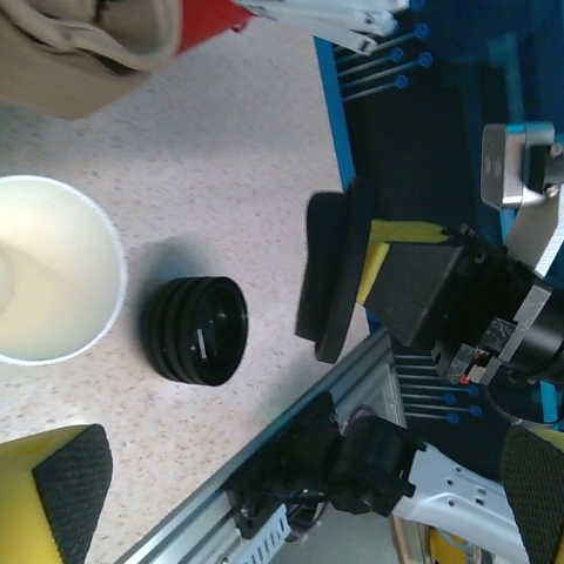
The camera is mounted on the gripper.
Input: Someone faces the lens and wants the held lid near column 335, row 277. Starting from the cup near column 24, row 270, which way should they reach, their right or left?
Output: left
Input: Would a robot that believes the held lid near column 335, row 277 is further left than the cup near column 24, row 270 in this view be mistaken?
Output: yes
